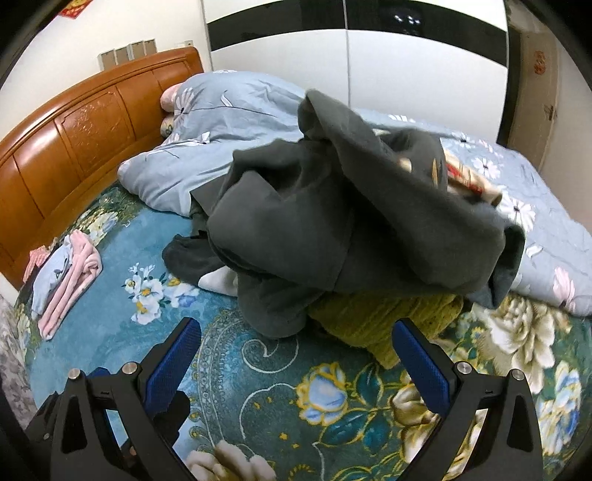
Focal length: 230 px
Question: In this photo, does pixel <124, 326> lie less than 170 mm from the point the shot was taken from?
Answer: Nope

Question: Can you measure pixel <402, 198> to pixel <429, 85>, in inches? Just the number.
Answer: 59.5

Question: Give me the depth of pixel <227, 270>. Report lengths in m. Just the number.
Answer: 0.390

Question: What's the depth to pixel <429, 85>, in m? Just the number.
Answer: 0.921

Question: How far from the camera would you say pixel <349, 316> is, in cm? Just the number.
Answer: 25.4

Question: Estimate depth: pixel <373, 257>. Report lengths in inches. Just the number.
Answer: 6.2

